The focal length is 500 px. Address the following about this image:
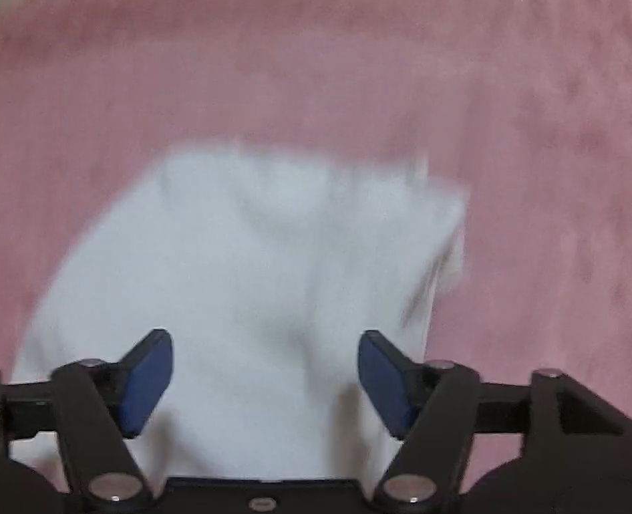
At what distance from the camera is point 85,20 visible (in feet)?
3.182

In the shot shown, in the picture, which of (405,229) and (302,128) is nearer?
(405,229)

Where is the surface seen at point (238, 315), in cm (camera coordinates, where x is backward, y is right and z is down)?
(-28.6, -4.5, 3.4)

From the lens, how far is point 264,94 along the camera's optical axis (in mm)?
600

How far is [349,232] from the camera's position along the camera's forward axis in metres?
0.337

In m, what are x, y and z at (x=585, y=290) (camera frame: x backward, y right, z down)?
(-0.285, 0.173, 0.023)

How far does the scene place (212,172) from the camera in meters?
0.417

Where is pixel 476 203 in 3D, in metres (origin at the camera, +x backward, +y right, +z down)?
(-0.373, 0.126, -0.040)

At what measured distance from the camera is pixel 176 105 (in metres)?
0.588

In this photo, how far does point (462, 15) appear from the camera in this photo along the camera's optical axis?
852mm

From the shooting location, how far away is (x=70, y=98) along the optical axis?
25.88 inches

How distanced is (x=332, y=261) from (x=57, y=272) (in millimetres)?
195

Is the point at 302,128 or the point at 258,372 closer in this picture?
the point at 258,372

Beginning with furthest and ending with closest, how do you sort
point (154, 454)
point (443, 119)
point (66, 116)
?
point (66, 116) → point (443, 119) → point (154, 454)

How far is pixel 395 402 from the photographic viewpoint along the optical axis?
10.2 cm

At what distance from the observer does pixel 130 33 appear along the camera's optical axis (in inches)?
37.53

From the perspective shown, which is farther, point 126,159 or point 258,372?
point 126,159

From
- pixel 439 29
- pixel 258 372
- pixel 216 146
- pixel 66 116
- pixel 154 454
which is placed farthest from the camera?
pixel 439 29

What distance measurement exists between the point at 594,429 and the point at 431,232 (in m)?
0.261

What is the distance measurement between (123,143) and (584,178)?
471 millimetres

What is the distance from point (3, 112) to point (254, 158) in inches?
19.74

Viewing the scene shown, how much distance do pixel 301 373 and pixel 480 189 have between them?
23.2 cm

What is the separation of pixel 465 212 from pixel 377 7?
0.699 m
